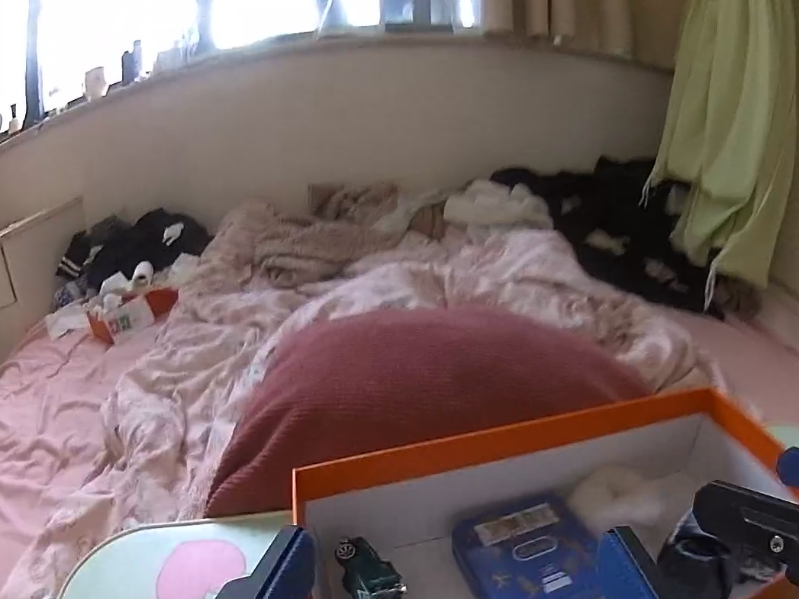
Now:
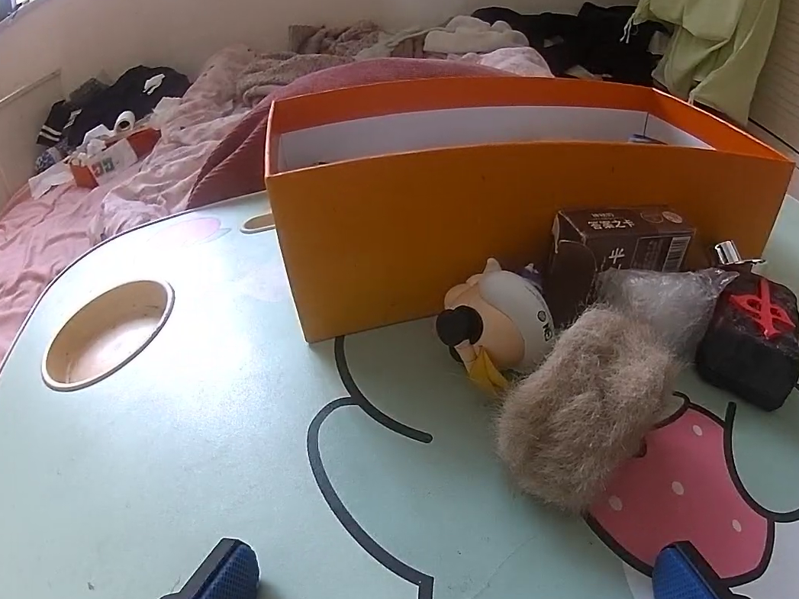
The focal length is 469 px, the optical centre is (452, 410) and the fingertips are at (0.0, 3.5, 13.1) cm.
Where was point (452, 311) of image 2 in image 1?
out of view
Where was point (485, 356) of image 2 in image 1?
out of view
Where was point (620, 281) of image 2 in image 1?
out of view
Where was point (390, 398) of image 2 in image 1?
out of view
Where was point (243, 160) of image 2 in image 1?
[266, 472]
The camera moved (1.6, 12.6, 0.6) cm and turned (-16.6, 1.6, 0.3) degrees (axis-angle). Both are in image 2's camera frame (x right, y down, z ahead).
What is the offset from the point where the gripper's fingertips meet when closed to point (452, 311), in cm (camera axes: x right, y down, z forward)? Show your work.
Same point in image 1: out of view, so can't triangulate
Depth by eye ≈ 13.6 cm
Right of the camera = (x − centre x) × depth ÷ focal length = (452 − 452) × 13.6 ÷ 469 = 0.0 cm
Down from the camera = (y − centre y) × depth ÷ focal length = (311 − 410) × 13.6 ÷ 469 = -2.9 cm
Offset = (right, down, depth) − fingertips = (0.0, -2.9, 13.6) − (0.0, 3.5, 13.1) = (0.0, -6.4, 0.5) cm
Between the fingers? no
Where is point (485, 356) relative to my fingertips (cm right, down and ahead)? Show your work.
Same point in image 1: out of view, so can't triangulate
Depth by eye ≈ 13.6 cm
Right of the camera = (x − centre x) × depth ÷ focal length = (485 − 452) × 13.6 ÷ 469 = 1.0 cm
Down from the camera = (y − centre y) × depth ÷ focal length = (356 − 410) × 13.6 ÷ 469 = -1.6 cm
Offset = (right, down, depth) − fingertips = (1.0, -1.6, 13.6) − (0.0, 3.5, 13.1) = (1.0, -5.1, 0.5) cm
Between the fingers? no
